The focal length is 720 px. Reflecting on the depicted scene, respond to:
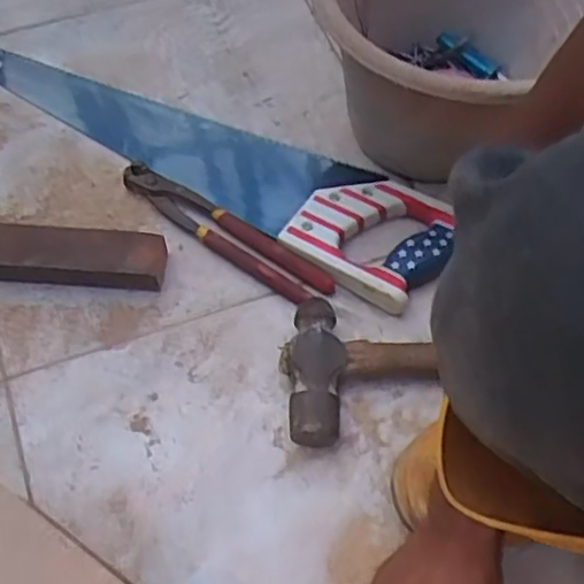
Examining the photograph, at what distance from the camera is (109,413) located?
0.569 m

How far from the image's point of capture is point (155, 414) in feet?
1.873

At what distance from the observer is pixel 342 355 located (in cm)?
56.6

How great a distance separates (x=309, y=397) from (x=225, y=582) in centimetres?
14.7

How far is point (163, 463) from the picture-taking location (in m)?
0.551

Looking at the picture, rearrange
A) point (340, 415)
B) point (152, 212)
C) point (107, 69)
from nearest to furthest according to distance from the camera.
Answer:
point (340, 415), point (152, 212), point (107, 69)

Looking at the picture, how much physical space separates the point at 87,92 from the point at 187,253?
0.229 m

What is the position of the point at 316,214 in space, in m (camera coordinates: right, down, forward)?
(0.022, -0.070, 0.649)

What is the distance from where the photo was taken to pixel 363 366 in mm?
571

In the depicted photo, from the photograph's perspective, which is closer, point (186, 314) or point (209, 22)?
point (186, 314)

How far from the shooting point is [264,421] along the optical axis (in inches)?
22.38

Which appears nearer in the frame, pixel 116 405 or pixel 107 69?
pixel 116 405

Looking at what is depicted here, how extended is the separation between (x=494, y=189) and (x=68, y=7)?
0.737 m

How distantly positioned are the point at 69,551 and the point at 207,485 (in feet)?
0.401

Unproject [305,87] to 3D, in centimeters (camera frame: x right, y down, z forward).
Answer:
(1.3, -21.0, 74.1)

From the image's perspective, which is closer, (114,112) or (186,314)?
(186,314)

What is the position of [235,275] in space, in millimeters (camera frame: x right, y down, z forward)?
(-51, -15, 634)

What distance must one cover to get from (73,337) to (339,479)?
0.251m

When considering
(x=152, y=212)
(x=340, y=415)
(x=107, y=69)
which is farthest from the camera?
(x=107, y=69)

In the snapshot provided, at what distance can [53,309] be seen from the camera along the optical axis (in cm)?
61.1

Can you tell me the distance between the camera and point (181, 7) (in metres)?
0.802

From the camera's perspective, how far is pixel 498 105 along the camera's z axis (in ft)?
1.740

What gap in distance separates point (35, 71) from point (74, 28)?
8.1 centimetres
